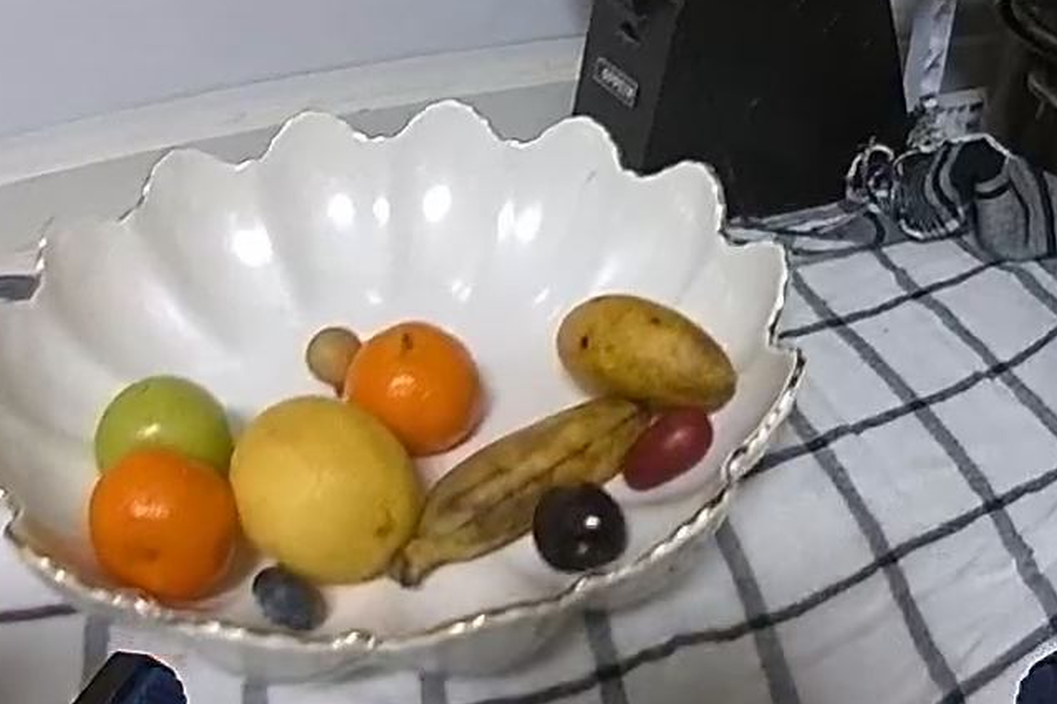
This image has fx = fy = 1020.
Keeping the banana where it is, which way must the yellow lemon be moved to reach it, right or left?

Right

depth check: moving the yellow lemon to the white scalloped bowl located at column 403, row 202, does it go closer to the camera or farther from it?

Farther

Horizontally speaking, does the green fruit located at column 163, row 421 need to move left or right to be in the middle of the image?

Right

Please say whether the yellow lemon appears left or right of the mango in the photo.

Left

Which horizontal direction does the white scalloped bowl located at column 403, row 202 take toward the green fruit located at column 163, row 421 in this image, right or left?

Left

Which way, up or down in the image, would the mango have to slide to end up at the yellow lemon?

Down

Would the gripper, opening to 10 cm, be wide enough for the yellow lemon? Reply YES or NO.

YES

